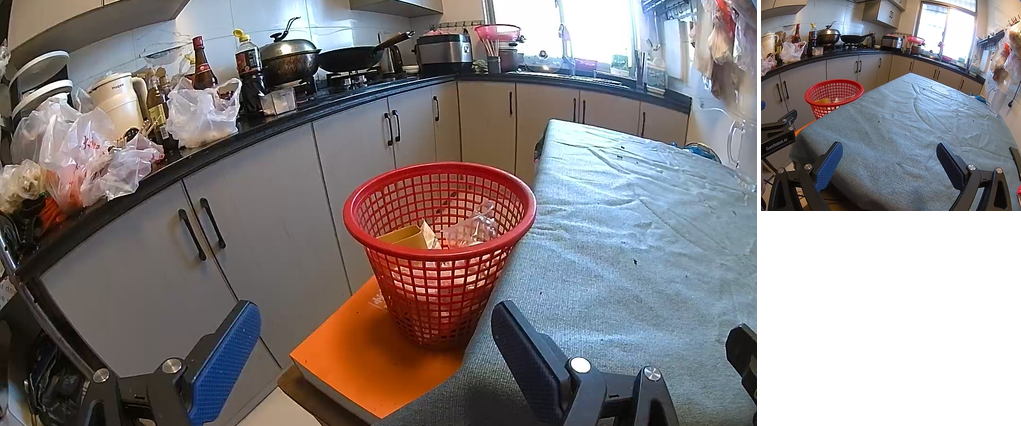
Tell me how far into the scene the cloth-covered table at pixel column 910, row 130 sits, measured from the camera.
24.5 cm.

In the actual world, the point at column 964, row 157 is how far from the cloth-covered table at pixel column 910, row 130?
14.5 cm.

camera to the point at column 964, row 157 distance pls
19.3 cm.

